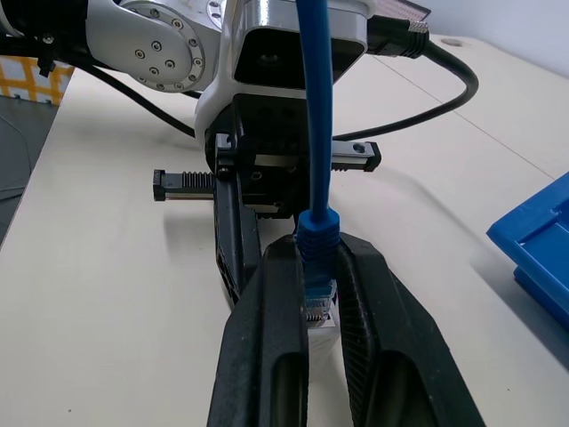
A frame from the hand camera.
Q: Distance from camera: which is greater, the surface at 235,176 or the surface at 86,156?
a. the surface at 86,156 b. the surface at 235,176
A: a. the surface at 86,156
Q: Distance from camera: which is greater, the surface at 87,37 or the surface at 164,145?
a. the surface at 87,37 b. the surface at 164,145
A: b. the surface at 164,145
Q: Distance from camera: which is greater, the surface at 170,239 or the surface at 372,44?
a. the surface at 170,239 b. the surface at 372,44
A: a. the surface at 170,239
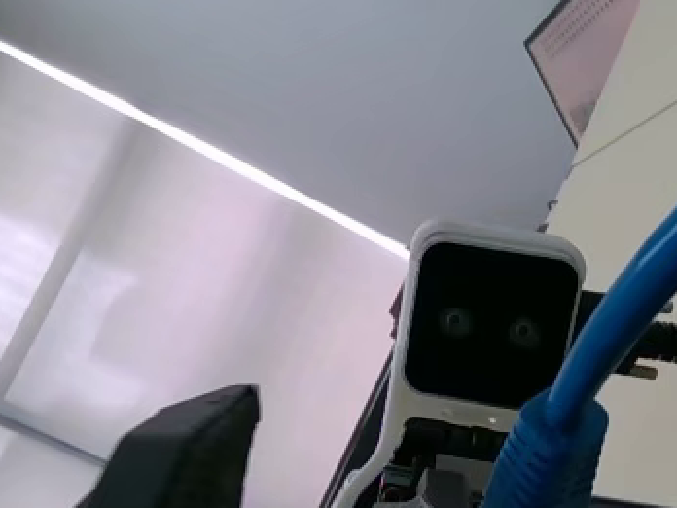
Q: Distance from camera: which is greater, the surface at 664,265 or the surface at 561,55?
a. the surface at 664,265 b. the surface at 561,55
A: b. the surface at 561,55
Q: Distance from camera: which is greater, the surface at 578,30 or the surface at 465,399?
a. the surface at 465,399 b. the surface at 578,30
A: b. the surface at 578,30
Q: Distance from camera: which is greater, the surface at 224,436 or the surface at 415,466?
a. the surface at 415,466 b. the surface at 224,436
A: a. the surface at 415,466
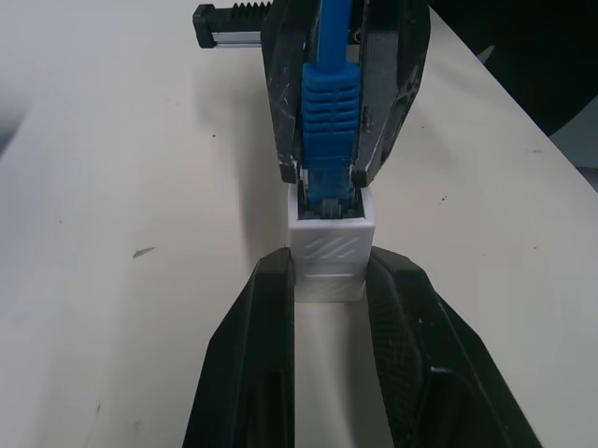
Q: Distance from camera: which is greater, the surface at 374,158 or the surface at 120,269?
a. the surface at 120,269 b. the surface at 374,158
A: a. the surface at 120,269
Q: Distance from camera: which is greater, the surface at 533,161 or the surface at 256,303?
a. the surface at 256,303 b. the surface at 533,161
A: b. the surface at 533,161
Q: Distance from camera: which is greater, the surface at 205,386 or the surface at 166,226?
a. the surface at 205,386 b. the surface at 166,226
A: b. the surface at 166,226
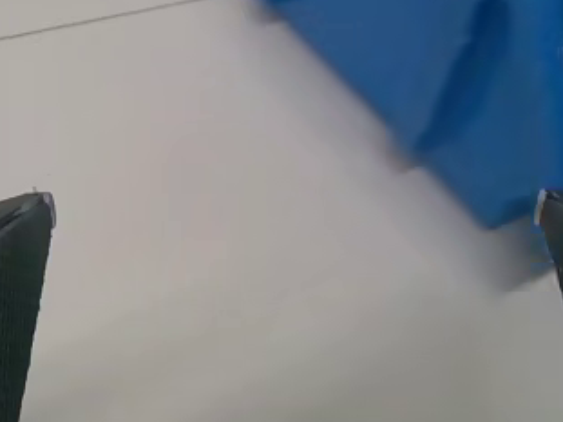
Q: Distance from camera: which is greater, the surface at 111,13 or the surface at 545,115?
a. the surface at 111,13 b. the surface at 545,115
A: a. the surface at 111,13
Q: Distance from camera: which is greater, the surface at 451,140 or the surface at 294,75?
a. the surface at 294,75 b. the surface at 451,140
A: a. the surface at 294,75
